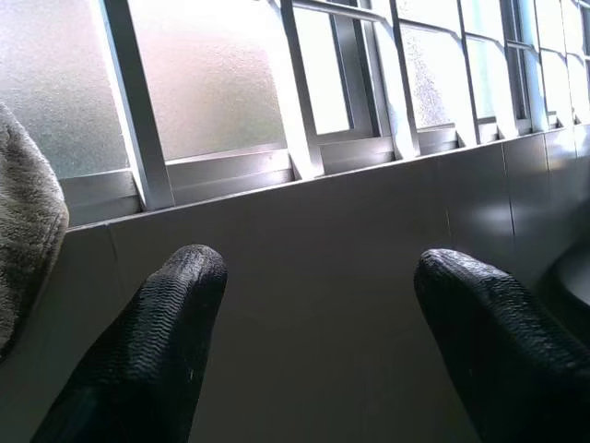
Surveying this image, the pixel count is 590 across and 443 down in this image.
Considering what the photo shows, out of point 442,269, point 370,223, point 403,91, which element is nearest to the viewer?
point 442,269

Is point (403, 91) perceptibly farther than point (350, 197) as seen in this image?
Yes

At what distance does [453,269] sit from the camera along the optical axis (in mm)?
85

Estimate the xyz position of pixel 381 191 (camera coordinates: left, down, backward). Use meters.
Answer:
(-0.090, -0.032, -0.386)

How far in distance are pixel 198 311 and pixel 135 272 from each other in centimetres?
17.9

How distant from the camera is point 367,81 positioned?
521 millimetres

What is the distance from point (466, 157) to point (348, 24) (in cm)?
24.1

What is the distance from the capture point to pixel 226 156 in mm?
375

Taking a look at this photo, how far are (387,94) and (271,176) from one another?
0.234 m

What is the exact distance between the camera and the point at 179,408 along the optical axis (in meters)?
0.066

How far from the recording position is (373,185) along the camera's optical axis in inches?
14.94

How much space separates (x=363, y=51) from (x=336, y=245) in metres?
0.315

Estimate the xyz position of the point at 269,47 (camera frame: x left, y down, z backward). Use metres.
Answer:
(0.027, -0.186, -0.394)

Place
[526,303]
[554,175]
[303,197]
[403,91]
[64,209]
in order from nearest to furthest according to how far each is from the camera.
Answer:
[526,303], [64,209], [303,197], [403,91], [554,175]

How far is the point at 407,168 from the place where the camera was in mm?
418

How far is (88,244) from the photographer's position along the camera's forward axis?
219mm

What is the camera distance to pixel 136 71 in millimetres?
292

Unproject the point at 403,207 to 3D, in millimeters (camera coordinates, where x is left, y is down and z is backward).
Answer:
(-119, -17, -409)

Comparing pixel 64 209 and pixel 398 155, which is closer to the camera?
pixel 64 209

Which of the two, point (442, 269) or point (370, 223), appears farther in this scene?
point (370, 223)

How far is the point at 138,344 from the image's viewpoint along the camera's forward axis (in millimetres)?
60

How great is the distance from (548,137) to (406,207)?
1.838 ft

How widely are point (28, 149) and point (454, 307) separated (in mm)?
247
